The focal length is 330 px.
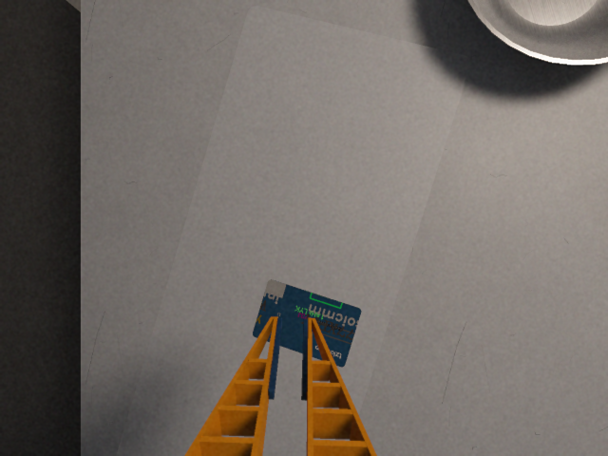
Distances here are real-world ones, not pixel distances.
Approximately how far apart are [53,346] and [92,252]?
18.08 inches

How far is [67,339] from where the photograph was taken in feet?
2.156

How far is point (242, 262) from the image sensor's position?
0.298 metres

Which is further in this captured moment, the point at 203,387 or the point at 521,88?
the point at 203,387

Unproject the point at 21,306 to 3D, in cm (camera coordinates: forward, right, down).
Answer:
(56.2, -48.1, 13.3)

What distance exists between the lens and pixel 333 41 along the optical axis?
289 mm

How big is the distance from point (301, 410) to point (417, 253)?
6.76 inches

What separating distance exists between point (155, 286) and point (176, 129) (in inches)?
5.78

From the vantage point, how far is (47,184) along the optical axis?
613mm

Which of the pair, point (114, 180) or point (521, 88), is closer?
point (521, 88)

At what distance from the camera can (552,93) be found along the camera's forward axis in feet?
0.884

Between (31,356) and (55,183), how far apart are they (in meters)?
0.315

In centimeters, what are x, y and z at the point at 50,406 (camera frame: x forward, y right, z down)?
(61.8, -47.4, 33.4)

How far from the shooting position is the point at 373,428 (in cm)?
28.5

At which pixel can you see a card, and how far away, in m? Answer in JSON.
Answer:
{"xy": [309, 305], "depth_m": 0.290}

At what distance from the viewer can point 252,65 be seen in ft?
0.975

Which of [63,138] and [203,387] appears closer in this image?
[203,387]

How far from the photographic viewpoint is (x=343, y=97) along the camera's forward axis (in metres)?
0.288
